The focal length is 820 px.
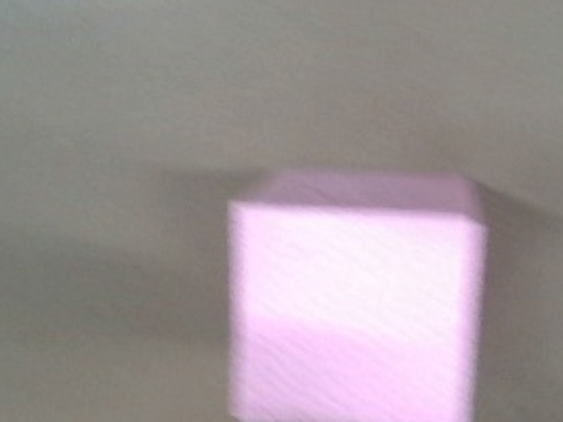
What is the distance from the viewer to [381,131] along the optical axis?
258 mm

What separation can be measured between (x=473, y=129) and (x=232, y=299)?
0.321 ft

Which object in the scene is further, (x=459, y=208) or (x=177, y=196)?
(x=177, y=196)

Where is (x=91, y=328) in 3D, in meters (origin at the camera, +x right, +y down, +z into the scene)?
(-0.067, 0.042, 0.289)

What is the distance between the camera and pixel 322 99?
259 mm

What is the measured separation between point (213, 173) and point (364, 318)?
89 millimetres

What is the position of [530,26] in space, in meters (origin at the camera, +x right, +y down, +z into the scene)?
(0.075, -0.056, 0.244)

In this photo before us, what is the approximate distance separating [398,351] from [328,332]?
18 millimetres

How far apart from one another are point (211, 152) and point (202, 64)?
2.8cm

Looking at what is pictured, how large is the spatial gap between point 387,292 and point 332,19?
3.77 inches

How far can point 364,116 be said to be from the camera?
25.8 cm

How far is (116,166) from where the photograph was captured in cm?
27.5

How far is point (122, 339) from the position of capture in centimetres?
28.8

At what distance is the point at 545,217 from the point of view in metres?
0.25

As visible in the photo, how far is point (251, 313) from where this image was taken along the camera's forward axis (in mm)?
207

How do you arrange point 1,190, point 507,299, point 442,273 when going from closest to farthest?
point 442,273 < point 507,299 < point 1,190

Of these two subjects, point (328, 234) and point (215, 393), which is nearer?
point (328, 234)

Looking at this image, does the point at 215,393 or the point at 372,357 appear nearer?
the point at 372,357

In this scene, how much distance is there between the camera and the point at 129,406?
0.29 metres

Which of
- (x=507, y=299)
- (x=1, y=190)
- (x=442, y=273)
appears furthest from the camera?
(x=1, y=190)

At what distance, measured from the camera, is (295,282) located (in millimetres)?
204

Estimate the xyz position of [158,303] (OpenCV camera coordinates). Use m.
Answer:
(-0.042, 0.032, 0.283)

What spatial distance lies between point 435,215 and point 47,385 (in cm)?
16.7
